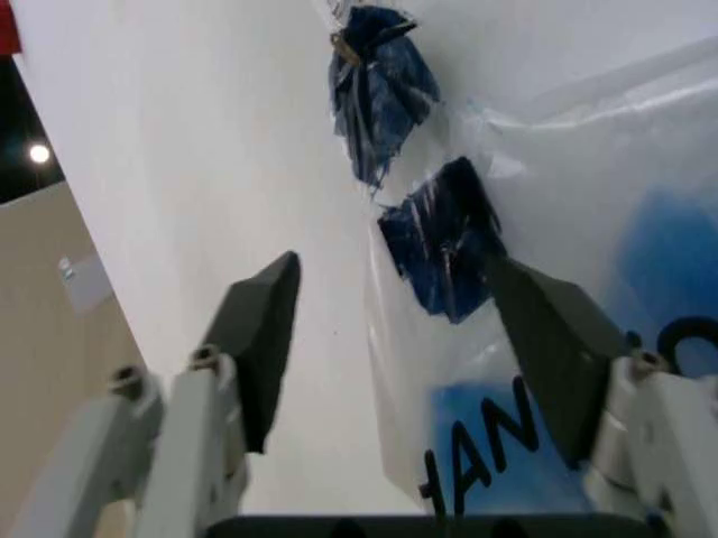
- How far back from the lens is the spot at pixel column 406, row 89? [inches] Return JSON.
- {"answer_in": 5.5}
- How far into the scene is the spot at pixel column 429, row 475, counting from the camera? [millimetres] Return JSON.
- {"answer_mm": 208}
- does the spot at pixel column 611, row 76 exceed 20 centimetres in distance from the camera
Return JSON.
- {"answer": false}
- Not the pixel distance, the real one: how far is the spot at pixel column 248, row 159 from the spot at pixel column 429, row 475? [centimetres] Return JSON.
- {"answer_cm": 20.0}
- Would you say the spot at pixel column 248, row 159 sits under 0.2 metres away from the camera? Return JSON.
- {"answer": false}
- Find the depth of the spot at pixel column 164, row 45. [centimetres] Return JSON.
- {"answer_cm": 30.8}
